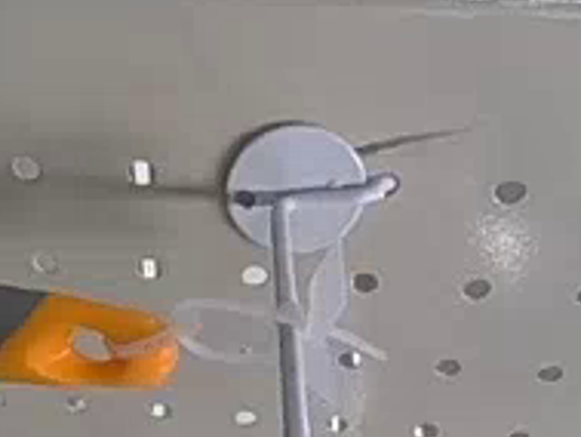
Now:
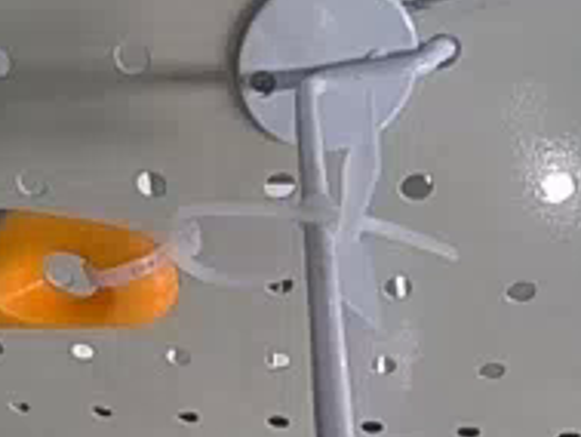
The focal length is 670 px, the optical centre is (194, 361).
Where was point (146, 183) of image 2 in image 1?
[148, 268]
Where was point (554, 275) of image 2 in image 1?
[476, 356]
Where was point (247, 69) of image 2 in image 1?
[233, 188]
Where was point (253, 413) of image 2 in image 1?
out of view
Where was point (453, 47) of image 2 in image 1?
[393, 183]
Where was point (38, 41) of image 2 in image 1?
[65, 156]
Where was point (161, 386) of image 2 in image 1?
[143, 435]
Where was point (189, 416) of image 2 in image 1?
out of view
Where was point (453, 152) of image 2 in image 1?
[394, 257]
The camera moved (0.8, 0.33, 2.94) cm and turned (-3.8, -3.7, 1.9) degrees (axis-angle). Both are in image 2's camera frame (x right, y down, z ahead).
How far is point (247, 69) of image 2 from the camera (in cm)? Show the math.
Same point in image 1: (233, 188)
Lens distortion: small
Without the rotation = (233, 188) rotated by (3.8, 3.7, -1.9) degrees = (271, 137)
Parallax in y = 137 - 69 = 68 px
Pixels from centre = 137 - 361 = -224 px
Depth = (focal length * move down - pixels from centre * move ahead) / parallax = (670 * 0.33 - (-224) * 2.94) / 68 = (221.1 - (-658.56)) / 68 = 879.66 / 68 = 12.9 cm
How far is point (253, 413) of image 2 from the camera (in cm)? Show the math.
Same point in image 1: out of view, so can't triangulate
Depth by eye ≈ 21.2 cm
